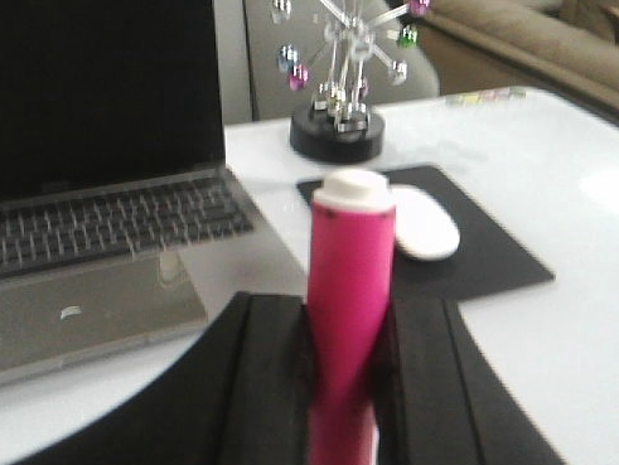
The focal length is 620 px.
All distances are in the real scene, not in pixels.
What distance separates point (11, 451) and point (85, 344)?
2.96 inches

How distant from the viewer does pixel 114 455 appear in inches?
2.88

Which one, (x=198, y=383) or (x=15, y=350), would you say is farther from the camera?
(x=15, y=350)

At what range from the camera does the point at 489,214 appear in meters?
0.589

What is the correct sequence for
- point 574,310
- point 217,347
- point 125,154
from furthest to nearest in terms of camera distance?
point 125,154 → point 574,310 → point 217,347

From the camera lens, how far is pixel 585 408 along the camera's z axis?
0.403 m

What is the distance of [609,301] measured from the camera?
1.616 feet

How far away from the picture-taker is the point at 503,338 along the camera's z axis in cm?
45.2

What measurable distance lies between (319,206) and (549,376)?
377 mm

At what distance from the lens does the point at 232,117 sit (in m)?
0.898

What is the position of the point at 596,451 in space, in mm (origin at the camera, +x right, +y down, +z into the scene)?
(176, 134, 377)

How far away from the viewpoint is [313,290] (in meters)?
0.108

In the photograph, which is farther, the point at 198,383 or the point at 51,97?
the point at 51,97

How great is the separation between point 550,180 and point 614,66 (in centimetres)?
70.4

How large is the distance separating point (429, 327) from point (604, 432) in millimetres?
349

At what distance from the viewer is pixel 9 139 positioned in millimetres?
522

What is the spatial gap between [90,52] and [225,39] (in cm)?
37.0

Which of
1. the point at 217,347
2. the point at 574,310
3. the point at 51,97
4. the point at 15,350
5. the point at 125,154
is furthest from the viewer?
the point at 125,154

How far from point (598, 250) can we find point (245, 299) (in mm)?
517

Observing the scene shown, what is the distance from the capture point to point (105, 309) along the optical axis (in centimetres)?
43.8

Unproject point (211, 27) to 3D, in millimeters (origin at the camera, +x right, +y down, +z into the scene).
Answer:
(-87, -183, 552)

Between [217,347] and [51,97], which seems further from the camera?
[51,97]

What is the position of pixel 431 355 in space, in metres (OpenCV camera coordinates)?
(0.019, 0.019, 0.095)
